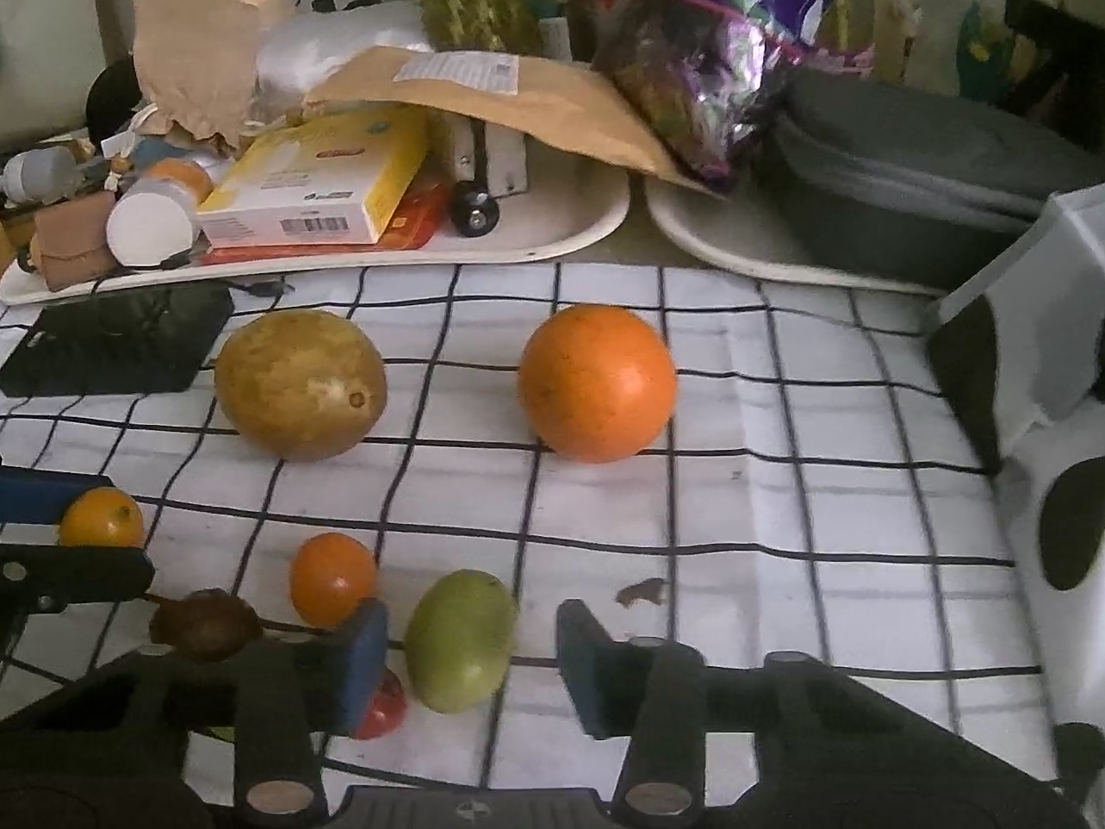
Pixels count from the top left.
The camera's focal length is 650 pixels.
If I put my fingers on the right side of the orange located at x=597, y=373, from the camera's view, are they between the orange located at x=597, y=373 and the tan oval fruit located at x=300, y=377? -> no
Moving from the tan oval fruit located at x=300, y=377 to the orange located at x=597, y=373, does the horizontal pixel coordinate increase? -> yes
